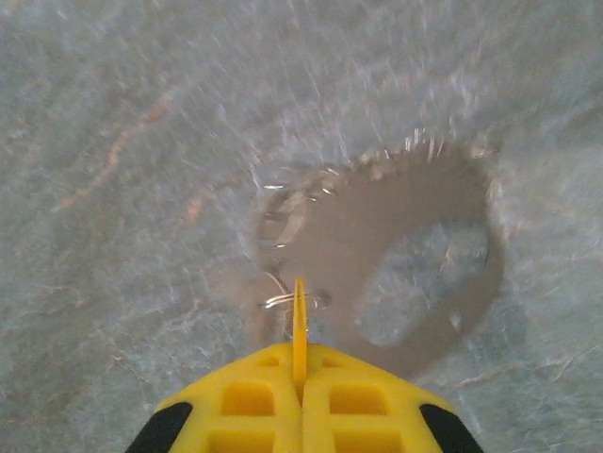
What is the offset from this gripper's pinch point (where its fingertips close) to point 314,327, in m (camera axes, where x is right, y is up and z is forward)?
(0.005, -0.032, 0.148)

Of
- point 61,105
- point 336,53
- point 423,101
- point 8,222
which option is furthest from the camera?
point 8,222

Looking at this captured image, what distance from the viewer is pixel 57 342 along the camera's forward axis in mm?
353

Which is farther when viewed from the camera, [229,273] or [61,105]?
[61,105]

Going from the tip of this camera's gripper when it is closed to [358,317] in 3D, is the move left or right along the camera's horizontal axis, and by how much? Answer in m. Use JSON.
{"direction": "right", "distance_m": 0.033}

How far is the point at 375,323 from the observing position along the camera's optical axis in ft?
0.736

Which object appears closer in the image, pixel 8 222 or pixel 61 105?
pixel 61 105

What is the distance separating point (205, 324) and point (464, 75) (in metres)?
0.243

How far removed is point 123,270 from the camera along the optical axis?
321 mm

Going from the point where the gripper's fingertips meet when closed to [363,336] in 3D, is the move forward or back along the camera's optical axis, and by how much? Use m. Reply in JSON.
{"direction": "forward", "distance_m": 0.133}

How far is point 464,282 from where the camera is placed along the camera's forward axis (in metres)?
0.205

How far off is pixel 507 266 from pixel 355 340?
0.097 metres

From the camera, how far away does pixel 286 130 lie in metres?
0.262

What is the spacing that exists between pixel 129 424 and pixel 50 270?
0.174 metres

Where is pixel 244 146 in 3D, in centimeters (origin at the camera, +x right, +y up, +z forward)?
(-4.6, 5.8, 27.7)

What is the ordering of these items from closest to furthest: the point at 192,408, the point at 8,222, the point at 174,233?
the point at 192,408 < the point at 174,233 < the point at 8,222

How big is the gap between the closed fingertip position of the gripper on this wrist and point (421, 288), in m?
0.139

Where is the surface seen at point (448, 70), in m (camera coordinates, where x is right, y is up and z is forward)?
(0.085, 0.091, 0.218)

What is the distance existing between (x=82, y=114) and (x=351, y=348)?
342 mm

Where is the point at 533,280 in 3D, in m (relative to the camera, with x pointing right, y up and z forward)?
(0.119, -0.030, 0.191)

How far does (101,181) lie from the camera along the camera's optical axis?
0.344 m

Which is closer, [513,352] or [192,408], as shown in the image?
[192,408]

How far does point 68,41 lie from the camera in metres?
0.386

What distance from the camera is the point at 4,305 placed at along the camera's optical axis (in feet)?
1.298

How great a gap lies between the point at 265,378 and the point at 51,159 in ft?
1.360

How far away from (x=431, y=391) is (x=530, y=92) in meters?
0.174

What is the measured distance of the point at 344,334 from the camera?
23.2cm
